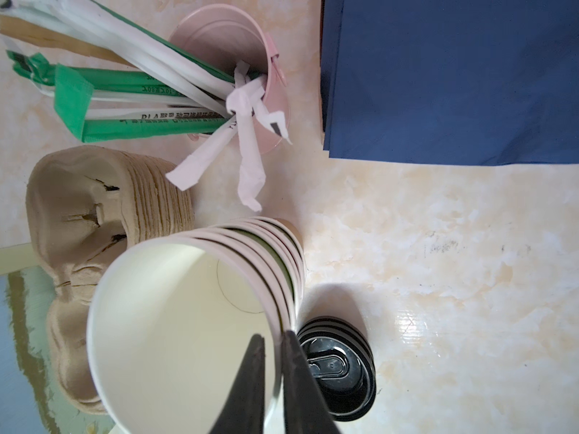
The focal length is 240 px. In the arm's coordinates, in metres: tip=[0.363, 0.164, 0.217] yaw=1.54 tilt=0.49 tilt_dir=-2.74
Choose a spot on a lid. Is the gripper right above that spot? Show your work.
Lid: at (336, 348)
Spot straight below the gripper: (285, 319)
Offset right in the image ~ 0.031 m
Offset up in the image ~ -0.097 m
Image right, in the arm's axes = (cos(yaw), sin(yaw)) = (cos(1.54), sin(1.54)) = (0.031, 1.000)
Image up, in the arm's axes = (-sin(yaw), cos(yaw)) = (-1.000, 0.031)
Move = offset right * image right + offset up * image up = 0.031 * (0.031, 1.000) + (-0.097) * (-1.000, 0.031) = (0.098, 0.028) m
Goal = tip + move = (0.363, 0.164) + (0.098, 0.028) = (0.461, 0.192) m
Distance to move = sqrt(0.098**2 + 0.028**2) = 0.102 m
Lined up (within 0.02 m)? 0.102 >= 0.02, so no
